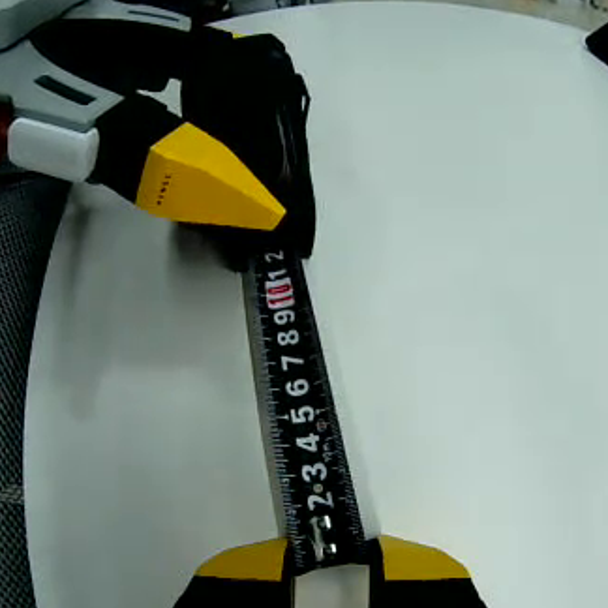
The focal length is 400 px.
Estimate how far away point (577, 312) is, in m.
0.163
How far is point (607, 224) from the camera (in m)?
0.186
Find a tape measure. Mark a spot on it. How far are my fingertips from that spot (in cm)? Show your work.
Where the fingertips would meet: at (344, 521), depth ≈ 12.5 cm
Tape measure: at (301, 428), depth ≈ 12.0 cm
Ahead = object depth - fingertip depth = 12.0 - 12.5 = -0.5 cm
Right of the fingertips ≈ -1.4 cm
Down from the fingertips ≈ -3.5 cm
Distance = √(ahead² + right² + down²) = √((-0.5)² + (-1.4)² + (-3.5)²) = 3.8 cm
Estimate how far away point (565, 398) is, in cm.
14.7
